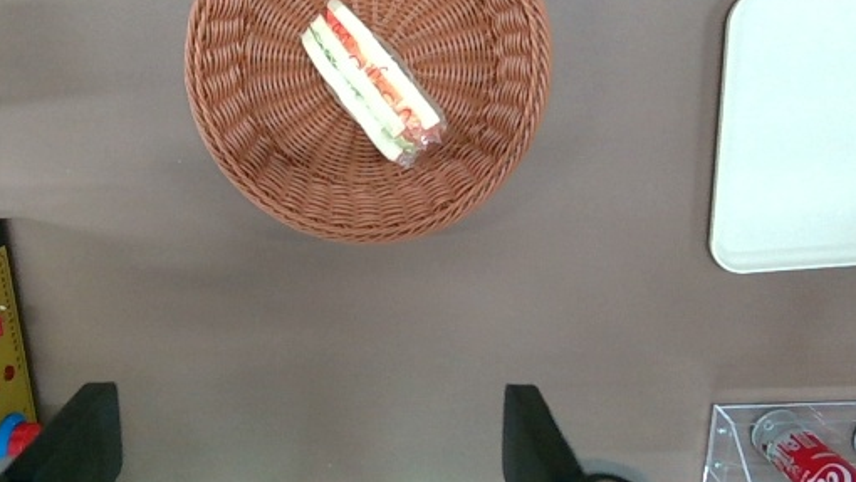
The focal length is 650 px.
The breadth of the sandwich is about 5.3 centimeters.
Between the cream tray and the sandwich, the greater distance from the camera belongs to the cream tray.
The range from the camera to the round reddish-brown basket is 56.0 centimeters.
